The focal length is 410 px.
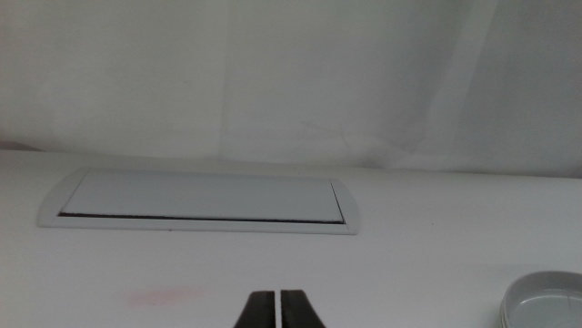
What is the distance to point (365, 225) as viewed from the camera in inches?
18.29

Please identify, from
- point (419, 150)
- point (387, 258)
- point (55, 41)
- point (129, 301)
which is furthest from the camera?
point (419, 150)

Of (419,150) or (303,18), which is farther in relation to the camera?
(419,150)

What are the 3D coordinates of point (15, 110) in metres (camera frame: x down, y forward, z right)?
(-0.066, 0.512, -0.340)

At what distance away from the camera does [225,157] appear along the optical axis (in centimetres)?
56.8

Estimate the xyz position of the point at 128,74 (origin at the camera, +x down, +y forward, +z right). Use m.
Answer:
(-0.108, 0.498, -0.195)

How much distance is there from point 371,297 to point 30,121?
0.46 m

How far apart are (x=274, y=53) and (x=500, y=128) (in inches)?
13.62

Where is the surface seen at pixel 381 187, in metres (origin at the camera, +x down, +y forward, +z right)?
(0.030, 0.540, 0.119)

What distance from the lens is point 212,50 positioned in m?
0.49

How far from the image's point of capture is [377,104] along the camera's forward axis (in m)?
0.54

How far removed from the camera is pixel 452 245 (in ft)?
1.47

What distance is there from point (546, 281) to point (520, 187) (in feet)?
0.71

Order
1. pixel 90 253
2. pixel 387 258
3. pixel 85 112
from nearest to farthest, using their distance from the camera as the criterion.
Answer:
pixel 90 253 → pixel 387 258 → pixel 85 112

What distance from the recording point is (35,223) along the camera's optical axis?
0.41 metres

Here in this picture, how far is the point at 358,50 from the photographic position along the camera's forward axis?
49.9 centimetres

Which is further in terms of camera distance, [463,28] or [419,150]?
[419,150]

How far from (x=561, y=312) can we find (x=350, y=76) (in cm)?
32.9

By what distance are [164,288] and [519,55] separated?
20.11 inches

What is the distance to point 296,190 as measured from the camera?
514 mm

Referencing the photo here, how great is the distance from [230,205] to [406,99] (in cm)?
26.6

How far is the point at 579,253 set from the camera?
1.461 feet
